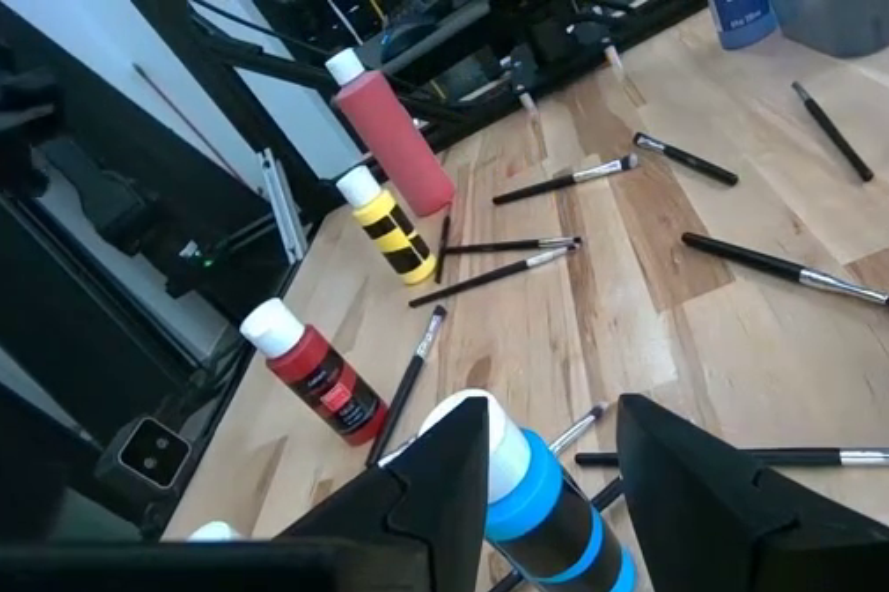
(1) What's the minimum gripper opening that fits around the red bottle seen at (368, 104)? Tell me briefly.
Solution: Approximately 5.0 cm.
(2) distance from the blue paint bottle seen at (550, 531) to the red bottle seen at (368, 104)? Tell me briefly.
Solution: Close to 44.5 cm.
(3) hey which is further back, the blue paint bottle seen at (550, 531) or the red bottle seen at (368, 104)
Tell me briefly.
Solution: Probably the red bottle.
(4) Looking at this picture, how long is the red bottle seen at (368, 104)? Tell me briefly.
Solution: Looks like 16.3 cm.
